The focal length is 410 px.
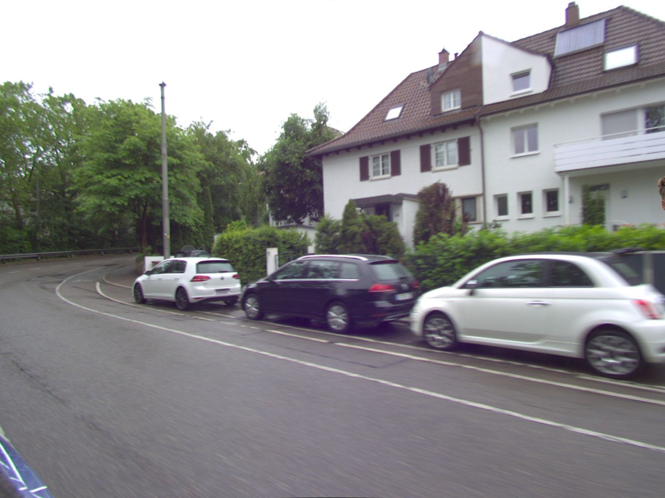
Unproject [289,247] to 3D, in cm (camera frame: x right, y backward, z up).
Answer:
(-214, -2074, 5)

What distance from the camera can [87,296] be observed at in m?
16.8

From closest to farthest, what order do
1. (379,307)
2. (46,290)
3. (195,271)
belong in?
(379,307)
(195,271)
(46,290)

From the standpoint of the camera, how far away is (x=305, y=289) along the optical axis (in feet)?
27.7

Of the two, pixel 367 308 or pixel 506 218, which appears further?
pixel 506 218

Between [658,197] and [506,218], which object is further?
[506,218]

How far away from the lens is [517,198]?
17936 millimetres

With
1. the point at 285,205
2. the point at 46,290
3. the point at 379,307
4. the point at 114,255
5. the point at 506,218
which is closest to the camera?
the point at 379,307

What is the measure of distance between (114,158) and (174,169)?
3.53 meters

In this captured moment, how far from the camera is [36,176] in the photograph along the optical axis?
1629 inches

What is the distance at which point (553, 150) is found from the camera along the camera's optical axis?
666 inches

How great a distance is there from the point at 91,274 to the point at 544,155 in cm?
2904

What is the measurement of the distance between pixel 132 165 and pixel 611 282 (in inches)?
972

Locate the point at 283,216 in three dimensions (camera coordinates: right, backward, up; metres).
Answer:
(-3.69, -30.99, 2.35)

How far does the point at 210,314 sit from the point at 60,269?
1133 inches

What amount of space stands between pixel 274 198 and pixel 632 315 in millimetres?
25394

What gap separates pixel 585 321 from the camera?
16.6ft

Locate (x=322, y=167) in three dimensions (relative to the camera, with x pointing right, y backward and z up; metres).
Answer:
(-0.58, -24.46, 4.68)

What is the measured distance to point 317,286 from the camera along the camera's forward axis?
8.18 meters

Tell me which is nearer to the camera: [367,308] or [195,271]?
[367,308]

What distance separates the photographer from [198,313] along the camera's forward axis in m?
11.4

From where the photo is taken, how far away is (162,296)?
12.0m

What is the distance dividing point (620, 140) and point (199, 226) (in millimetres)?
23481
